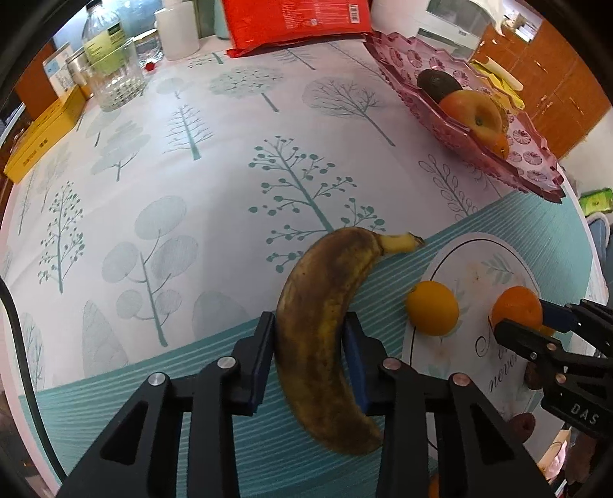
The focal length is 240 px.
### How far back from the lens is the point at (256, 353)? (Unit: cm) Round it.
Around 9cm.

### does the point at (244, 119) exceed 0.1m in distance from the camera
Yes

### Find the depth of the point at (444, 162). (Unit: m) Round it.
Approximately 0.19m.

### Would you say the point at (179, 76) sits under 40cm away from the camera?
Yes

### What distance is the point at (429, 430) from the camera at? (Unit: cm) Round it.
Looks like 11cm.

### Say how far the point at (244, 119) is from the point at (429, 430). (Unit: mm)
It comes to 290mm.

